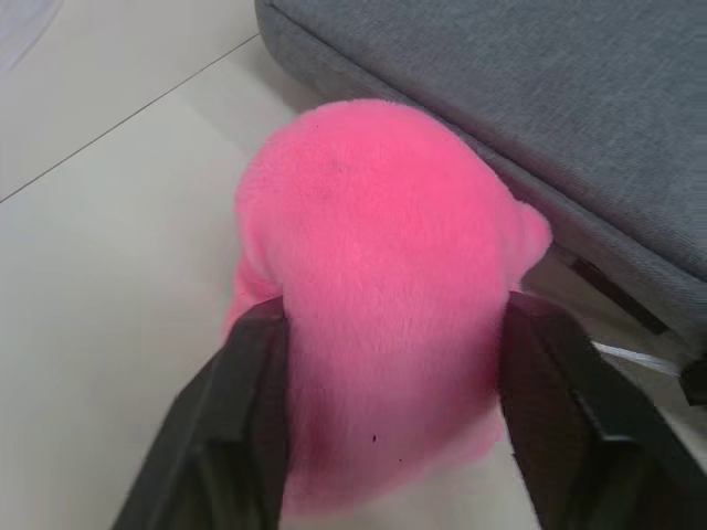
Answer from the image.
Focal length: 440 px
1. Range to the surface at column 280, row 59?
The camera is 17.0 centimetres from the surface at column 280, row 59.
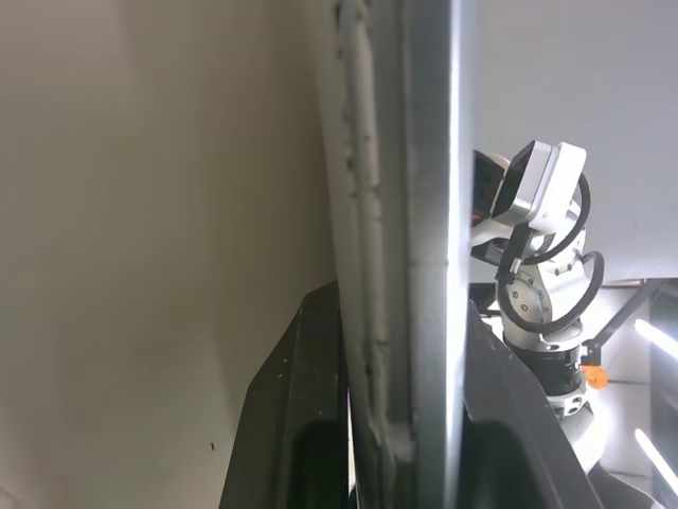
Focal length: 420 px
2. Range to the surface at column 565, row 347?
The camera is 30.5 centimetres from the surface at column 565, row 347.
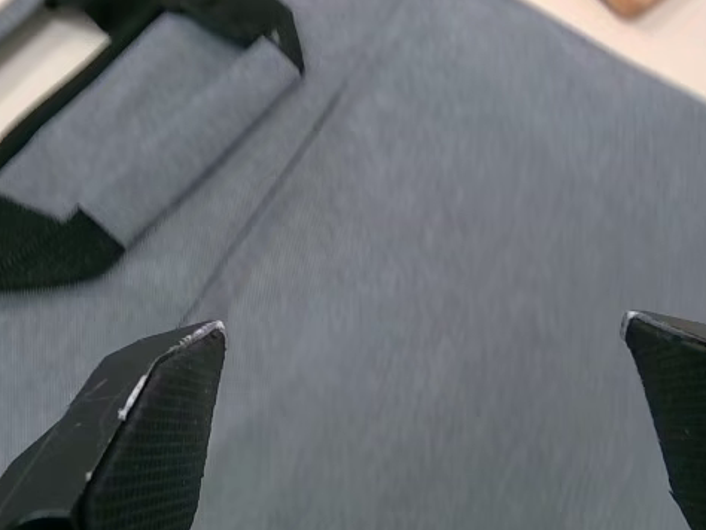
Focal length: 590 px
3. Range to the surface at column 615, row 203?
The camera is 26.4 centimetres from the surface at column 615, row 203.
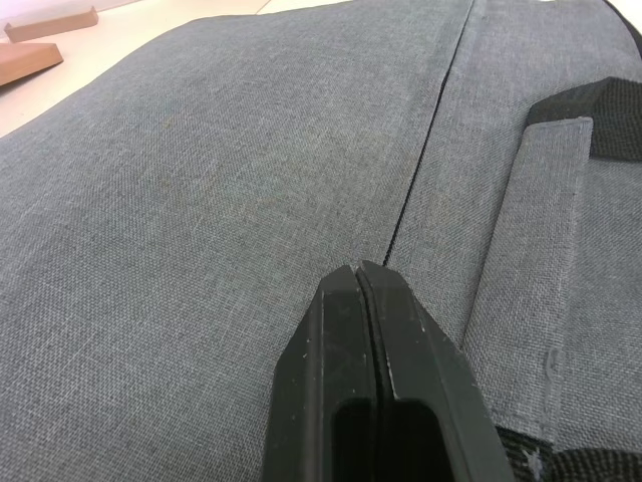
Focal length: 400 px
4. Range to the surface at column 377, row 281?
The camera is 7.5 centimetres from the surface at column 377, row 281.
